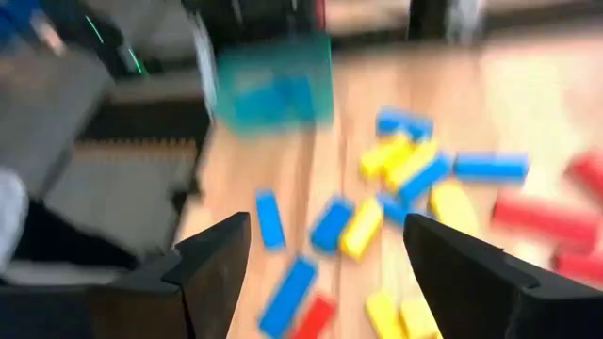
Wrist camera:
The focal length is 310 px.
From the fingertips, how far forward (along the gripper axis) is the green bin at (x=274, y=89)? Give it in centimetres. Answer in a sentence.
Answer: Looking down the gripper's axis, the fingertips are behind the green bin at (x=274, y=89) by 42.8cm.
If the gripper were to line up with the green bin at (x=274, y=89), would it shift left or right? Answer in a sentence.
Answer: Relative to my fingers, the green bin at (x=274, y=89) is on my left.
